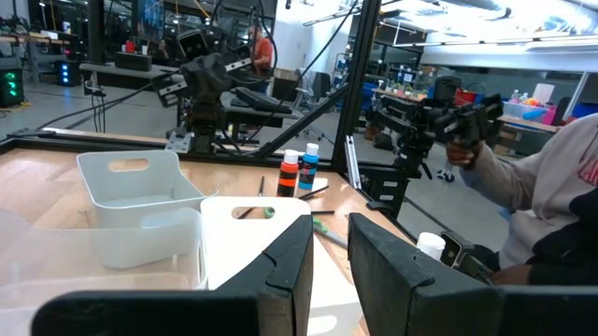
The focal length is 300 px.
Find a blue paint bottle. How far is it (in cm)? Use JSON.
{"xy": [310, 157], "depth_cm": 65.8}
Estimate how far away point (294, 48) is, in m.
4.230
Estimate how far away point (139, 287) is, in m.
0.320
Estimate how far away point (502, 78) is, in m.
4.353
